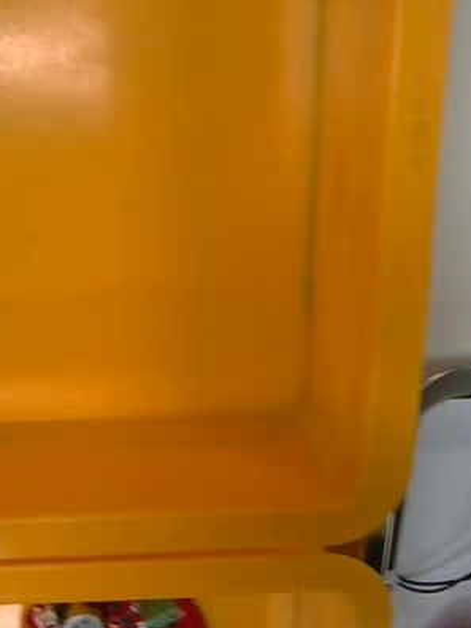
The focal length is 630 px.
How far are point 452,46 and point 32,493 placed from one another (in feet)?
0.707

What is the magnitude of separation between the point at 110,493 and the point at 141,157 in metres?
0.119

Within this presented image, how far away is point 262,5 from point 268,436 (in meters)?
0.155

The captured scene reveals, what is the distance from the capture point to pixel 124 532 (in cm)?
19.3

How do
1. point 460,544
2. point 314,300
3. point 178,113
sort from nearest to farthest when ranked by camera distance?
point 178,113
point 314,300
point 460,544

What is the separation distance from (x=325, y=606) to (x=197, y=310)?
12.6 cm

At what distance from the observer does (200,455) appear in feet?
0.750

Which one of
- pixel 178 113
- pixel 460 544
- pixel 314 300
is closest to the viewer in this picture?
pixel 178 113

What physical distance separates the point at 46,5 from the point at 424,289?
156mm

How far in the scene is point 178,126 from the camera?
22.8cm

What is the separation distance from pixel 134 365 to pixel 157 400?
1.8 cm

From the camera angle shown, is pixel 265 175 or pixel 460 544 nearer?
pixel 265 175

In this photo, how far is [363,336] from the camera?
0.633 feet

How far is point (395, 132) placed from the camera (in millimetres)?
171

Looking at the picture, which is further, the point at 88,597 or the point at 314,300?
the point at 314,300

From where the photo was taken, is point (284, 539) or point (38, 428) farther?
point (38, 428)

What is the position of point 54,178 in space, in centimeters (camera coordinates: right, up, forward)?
(-6.5, 4.9, 22.8)

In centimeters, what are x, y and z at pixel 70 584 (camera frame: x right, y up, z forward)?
(-5.4, -8.8, 19.5)

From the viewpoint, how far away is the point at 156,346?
24.6cm

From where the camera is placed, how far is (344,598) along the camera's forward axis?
21.0 cm

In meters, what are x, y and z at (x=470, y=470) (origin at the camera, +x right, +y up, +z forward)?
(0.104, -0.069, 0.272)

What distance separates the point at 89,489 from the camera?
0.205 meters

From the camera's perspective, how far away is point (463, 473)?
0.272m
